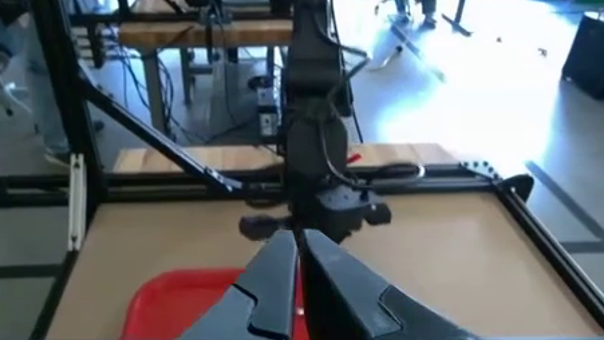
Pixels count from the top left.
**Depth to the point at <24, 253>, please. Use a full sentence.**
In camera coordinates, the point at <24, 253> has a depth of 1.948 m.

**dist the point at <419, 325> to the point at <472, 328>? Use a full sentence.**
The point at <419, 325> and the point at <472, 328> are 0.604 m apart.

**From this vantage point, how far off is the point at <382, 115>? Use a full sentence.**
Along the camera's viewing axis, the point at <382, 115> is 3.327 m out.

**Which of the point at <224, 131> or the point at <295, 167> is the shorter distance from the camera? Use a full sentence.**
Of the two, the point at <224, 131> and the point at <295, 167>, the one nearest the camera is the point at <295, 167>.

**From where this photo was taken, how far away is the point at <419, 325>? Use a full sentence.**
The camera sees the point at <419, 325> at a depth of 0.064 m.

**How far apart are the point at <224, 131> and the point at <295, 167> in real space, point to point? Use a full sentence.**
The point at <224, 131> and the point at <295, 167> sit about 2.255 m from each other.

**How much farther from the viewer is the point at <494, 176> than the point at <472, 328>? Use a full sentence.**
Relative to the camera, the point at <494, 176> is deeper than the point at <472, 328> by 0.293 m.

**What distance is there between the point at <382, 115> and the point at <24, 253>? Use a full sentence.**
The point at <382, 115> and the point at <24, 253> sit about 2.479 m from each other.

